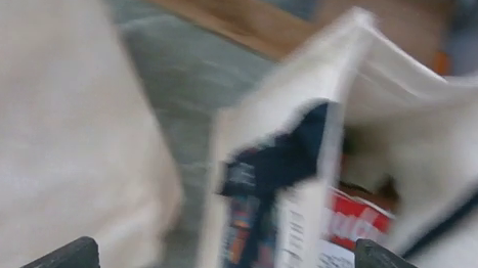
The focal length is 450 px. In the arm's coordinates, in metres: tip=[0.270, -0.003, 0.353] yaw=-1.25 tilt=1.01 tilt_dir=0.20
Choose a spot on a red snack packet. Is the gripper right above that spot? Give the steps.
Red snack packet: at (337, 264)
Spot straight below the gripper: (179, 246)
Gap right in the image: about 0.133 m
Gap up in the image: about -0.017 m
Image right, in the arm's axes = (cos(yaw), sin(yaw)) = (cos(-1.25), sin(-1.25)) = (0.315, -0.949)
Image up, in the arm's axes = (-sin(yaw), cos(yaw)) = (0.949, 0.315)
Move = gap right * image right + gap up * image up = 0.133 * (0.315, -0.949) + (-0.017) * (0.949, 0.315) = (0.026, -0.132) m
Target = tip + move = (0.270, -0.003) + (0.026, -0.132) = (0.296, -0.135) m
Distance to move = sqrt(0.026^2 + (-0.132)^2) = 0.135 m
Lined up (within 0.02 m)? 0.135 >= 0.02, so no
